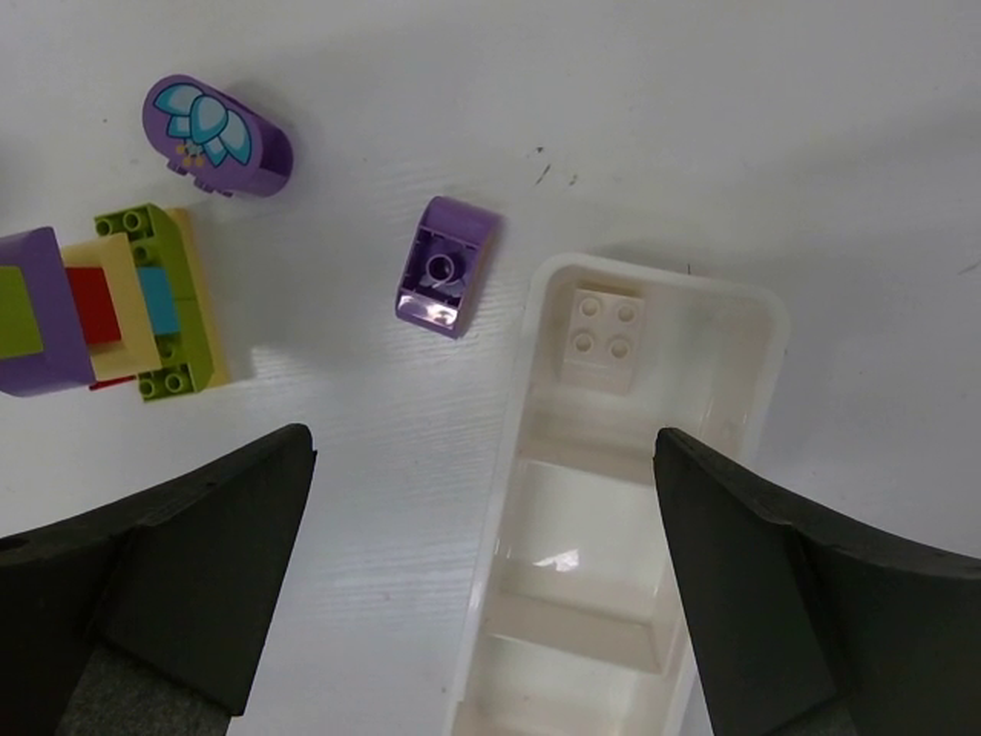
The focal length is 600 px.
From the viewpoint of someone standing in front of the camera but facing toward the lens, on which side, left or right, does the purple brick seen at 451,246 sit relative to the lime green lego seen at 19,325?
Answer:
Left.
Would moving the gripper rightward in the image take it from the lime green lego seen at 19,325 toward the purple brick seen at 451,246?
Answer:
Yes.
